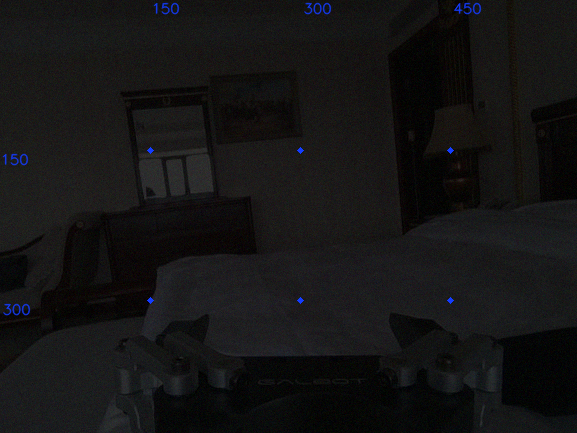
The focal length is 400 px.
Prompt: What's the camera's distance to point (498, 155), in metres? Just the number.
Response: 2.68

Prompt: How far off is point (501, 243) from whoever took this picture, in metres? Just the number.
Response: 1.36

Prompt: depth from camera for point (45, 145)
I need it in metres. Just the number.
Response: 3.33

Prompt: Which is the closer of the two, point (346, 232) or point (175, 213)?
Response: point (175, 213)

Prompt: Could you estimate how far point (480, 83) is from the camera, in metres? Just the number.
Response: 2.78

